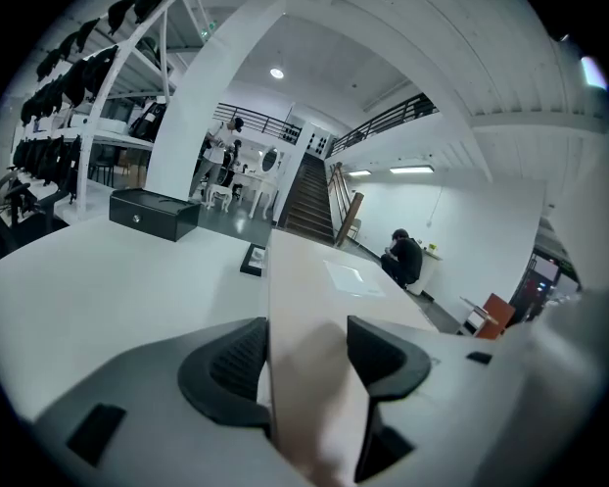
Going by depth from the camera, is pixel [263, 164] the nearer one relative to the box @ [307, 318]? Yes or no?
No
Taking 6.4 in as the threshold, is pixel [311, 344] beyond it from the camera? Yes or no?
No
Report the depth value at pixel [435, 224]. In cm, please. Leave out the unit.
239.0
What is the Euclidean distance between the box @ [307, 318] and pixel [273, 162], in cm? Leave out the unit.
371.2
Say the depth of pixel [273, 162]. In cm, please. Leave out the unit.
317.2
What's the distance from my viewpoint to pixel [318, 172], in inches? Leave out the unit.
208.5
